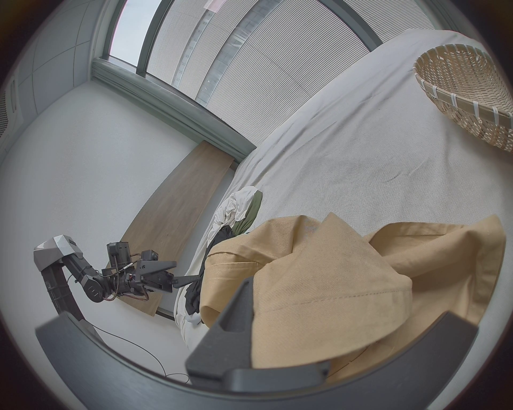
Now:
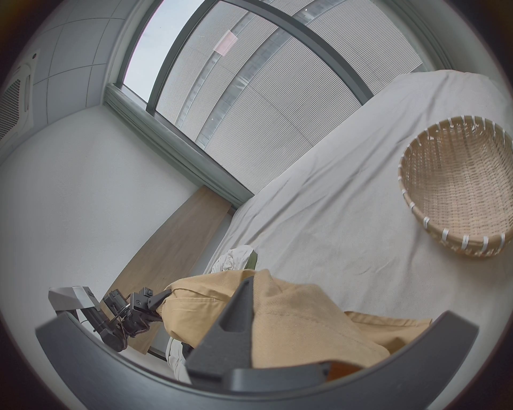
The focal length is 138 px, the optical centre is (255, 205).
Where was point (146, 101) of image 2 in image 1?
[135, 65]
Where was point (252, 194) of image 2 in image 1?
[255, 147]
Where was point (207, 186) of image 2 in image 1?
[208, 142]
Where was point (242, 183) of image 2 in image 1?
[245, 137]
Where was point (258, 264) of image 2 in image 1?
[264, 201]
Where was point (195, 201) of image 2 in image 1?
[195, 157]
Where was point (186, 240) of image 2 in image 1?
[189, 195]
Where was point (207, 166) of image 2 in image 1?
[206, 119]
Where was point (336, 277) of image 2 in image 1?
[360, 189]
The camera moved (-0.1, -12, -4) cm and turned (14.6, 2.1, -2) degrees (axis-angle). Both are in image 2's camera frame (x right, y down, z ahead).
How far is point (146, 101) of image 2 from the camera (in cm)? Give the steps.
Same point in image 1: (135, 65)
Lens distortion: too large to triangulate
Estimated depth ~ 116.3 cm
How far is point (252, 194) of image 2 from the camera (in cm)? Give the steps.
Same point in image 1: (255, 147)
Lens distortion: small
Without the rotation = (255, 147) rotated by (-14.6, -2.1, 2) degrees = (251, 185)
Disparity in y = 185 - 194 = -9 px, too small to triangulate
Estimated depth ~ 143.7 cm
